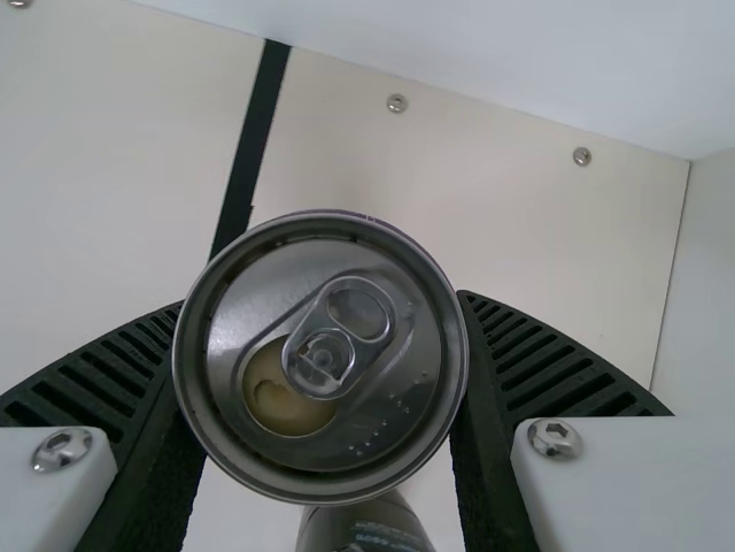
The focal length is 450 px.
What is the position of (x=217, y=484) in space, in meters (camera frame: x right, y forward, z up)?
(-0.096, 0.284, -0.133)

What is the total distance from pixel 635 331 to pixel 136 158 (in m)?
0.36

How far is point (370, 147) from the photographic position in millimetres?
308

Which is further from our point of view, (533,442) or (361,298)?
(361,298)

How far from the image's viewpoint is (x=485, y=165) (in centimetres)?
31.5

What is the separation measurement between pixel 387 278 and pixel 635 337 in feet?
0.98

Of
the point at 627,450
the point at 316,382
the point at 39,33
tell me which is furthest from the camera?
the point at 39,33

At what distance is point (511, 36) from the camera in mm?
248

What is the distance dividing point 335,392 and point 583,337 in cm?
28.2

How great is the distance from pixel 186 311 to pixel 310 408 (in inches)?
1.18

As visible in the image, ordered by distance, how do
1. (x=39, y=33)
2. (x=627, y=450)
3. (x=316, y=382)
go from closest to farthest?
(x=627, y=450), (x=316, y=382), (x=39, y=33)

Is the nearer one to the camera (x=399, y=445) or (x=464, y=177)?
(x=399, y=445)

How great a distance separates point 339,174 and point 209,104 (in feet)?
0.32

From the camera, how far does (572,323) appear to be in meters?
0.32

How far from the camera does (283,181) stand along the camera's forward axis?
0.987 ft

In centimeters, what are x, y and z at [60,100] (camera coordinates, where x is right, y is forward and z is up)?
(-20.0, 29.0, 11.3)

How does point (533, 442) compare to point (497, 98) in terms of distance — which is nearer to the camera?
point (533, 442)

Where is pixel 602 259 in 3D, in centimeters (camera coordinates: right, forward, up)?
(16.7, 32.0, 1.1)

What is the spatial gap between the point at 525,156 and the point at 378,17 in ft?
0.45

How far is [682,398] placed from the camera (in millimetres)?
292

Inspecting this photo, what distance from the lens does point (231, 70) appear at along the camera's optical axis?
302 mm

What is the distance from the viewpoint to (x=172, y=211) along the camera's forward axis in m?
0.29

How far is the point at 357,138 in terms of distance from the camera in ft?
1.01
